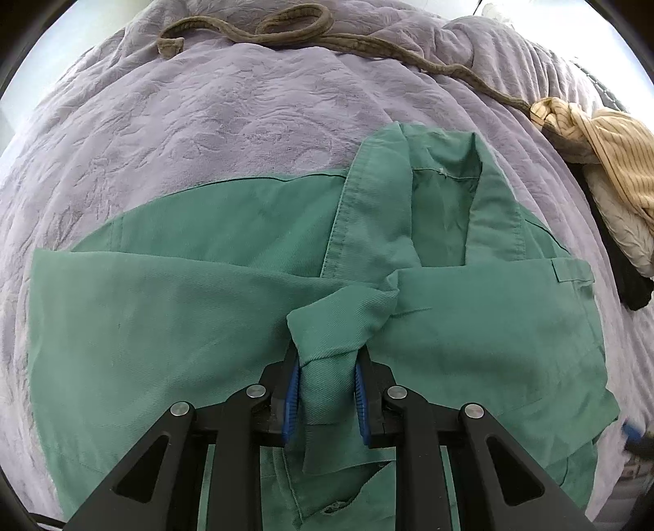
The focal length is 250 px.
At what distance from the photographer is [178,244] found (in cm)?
10.5

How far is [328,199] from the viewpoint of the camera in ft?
0.44

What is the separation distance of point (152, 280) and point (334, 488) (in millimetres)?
126

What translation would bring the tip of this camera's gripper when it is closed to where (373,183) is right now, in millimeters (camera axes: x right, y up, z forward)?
(26, 87, 1)

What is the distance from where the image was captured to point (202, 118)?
150 mm

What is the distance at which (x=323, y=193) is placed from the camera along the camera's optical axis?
13.4 cm

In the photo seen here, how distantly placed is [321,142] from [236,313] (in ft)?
0.43

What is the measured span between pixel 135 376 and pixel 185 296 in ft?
0.14

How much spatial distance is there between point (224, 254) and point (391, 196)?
0.09 metres

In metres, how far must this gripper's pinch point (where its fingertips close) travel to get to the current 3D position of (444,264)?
0.09

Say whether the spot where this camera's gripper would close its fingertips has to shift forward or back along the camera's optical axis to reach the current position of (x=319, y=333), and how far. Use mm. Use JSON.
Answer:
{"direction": "back", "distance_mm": 30}

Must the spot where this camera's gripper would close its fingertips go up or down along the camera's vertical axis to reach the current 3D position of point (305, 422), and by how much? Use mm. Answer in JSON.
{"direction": "down", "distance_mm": 26}

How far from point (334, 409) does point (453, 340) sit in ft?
0.24

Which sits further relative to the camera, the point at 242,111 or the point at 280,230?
the point at 242,111

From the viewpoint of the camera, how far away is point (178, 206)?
110mm

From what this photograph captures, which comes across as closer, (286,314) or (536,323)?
(286,314)

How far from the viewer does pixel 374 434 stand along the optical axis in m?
0.06

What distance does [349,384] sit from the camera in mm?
98

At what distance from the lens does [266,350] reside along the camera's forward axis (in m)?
0.10

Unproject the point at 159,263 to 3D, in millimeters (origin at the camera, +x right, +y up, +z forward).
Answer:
(-73, 6, 92)

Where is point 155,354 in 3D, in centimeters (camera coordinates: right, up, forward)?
(-7.1, -3.2, 8.3)

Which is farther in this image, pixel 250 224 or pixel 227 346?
pixel 250 224

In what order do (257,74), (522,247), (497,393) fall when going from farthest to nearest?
1. (257,74)
2. (522,247)
3. (497,393)

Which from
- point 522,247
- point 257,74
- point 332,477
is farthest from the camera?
point 257,74

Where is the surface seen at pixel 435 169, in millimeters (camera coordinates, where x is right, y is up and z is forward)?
(80, 80, 162)

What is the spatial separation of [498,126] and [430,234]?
25.9cm

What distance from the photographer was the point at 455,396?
11.7 cm
